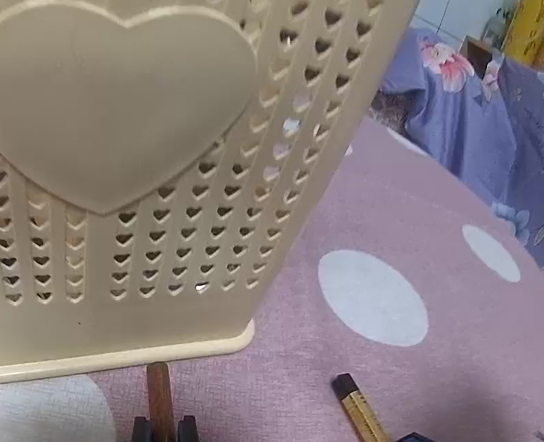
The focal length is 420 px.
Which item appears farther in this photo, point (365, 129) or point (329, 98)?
point (365, 129)

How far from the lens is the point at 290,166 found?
0.108 m

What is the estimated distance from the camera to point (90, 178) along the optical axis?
8.3cm

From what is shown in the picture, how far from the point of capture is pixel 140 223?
0.099 meters

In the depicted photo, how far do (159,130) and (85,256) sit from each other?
4.0 cm

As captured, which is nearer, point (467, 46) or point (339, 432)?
point (339, 432)

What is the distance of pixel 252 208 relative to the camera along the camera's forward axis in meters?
0.113

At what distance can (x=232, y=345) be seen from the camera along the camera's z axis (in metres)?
0.154

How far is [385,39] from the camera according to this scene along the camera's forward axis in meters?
0.091

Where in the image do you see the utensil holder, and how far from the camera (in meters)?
(97,139), 0.078 meters

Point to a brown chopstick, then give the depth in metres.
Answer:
(163, 411), 0.122 metres

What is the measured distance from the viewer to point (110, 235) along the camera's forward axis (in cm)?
9.7

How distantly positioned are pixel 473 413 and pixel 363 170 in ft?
0.729

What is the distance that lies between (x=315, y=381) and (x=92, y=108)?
5.22 inches

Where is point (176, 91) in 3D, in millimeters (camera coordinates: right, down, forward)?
(-17, -26, 79)

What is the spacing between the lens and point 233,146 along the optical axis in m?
0.096

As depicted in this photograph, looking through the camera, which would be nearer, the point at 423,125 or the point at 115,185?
the point at 115,185

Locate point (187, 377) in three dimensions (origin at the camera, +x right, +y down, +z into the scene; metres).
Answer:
(-0.030, 0.056, 0.140)
